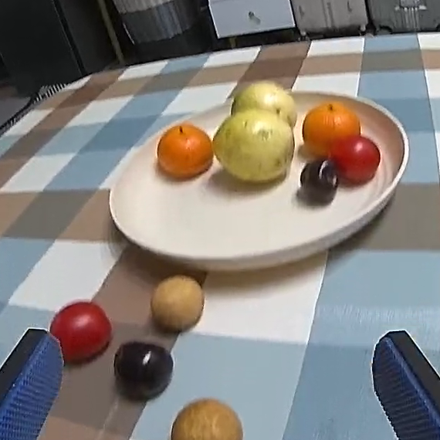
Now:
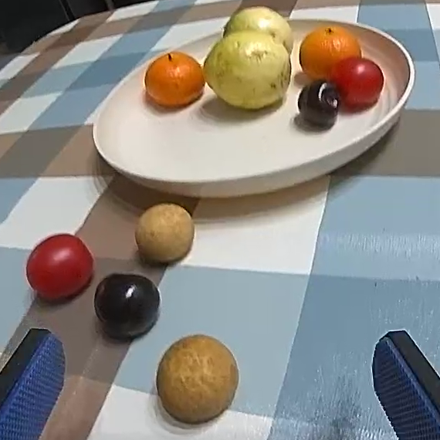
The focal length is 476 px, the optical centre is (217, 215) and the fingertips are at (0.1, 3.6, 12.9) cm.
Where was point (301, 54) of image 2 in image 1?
[304, 128]
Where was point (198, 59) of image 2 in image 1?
[207, 132]
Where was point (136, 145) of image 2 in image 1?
[150, 217]
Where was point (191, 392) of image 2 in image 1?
out of view
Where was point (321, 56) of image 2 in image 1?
[322, 133]
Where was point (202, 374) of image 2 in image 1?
[211, 432]
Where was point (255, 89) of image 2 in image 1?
[261, 165]
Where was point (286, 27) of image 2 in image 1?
[290, 101]
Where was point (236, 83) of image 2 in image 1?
[243, 160]
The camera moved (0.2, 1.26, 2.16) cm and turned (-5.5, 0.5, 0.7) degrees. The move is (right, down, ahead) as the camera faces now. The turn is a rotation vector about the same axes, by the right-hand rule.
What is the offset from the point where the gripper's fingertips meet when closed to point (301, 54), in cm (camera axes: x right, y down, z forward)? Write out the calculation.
In image 1: (304, 128)
Lens distortion: too large to triangulate
Depth by eye ≈ 27.6 cm
Right of the camera ≈ 5.1 cm
Down from the camera ≈ -9.9 cm
Offset = (right, down, depth) - fingertips = (5.1, -9.9, 27.6) - (0.1, 3.6, 12.9) = (5.0, -13.5, 14.7) cm
Between the fingers? no
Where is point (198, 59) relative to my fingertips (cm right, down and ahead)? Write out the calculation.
In image 1: (207, 132)
Lens distortion: too large to triangulate
Depth by eye ≈ 33.1 cm
Right of the camera ≈ -1.4 cm
Down from the camera ≈ -11.3 cm
Offset = (right, down, depth) - fingertips = (-1.4, -11.3, 33.1) - (0.1, 3.6, 12.9) = (-1.5, -14.9, 20.2) cm
Between the fingers? no
